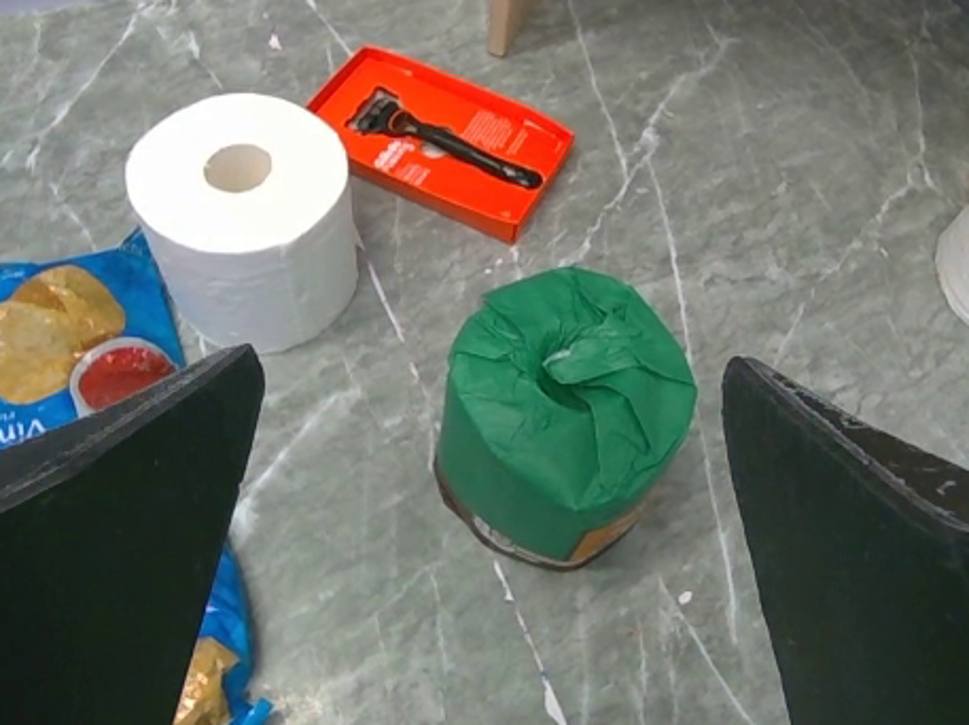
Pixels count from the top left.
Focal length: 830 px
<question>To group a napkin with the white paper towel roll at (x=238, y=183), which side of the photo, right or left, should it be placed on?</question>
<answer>Left.</answer>
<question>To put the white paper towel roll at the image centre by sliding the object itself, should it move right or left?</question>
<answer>Right.</answer>
